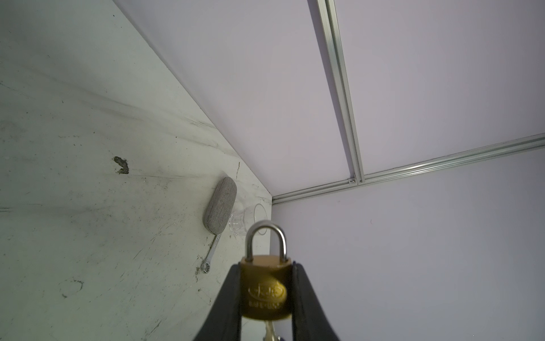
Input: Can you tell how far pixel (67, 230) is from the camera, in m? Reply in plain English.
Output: Pixel (67, 230) appears at a camera distance of 0.251m.
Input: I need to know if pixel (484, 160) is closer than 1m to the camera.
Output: Yep
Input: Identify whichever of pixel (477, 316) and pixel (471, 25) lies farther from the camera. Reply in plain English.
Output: Between pixel (477, 316) and pixel (471, 25), the object deeper in the scene is pixel (477, 316).
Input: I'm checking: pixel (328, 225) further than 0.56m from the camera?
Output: Yep
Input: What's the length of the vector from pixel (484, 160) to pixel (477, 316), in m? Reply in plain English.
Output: The direct distance between pixel (484, 160) and pixel (477, 316) works out to 0.452m.
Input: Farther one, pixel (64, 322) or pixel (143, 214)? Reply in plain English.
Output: From the camera's viewpoint, the farther of pixel (64, 322) and pixel (143, 214) is pixel (143, 214).
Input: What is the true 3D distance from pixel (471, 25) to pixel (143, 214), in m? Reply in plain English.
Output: Measured point to point, pixel (471, 25) and pixel (143, 214) are 0.743m apart.
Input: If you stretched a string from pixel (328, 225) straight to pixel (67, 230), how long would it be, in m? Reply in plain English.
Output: The vector from pixel (328, 225) to pixel (67, 230) has a length of 0.736m.
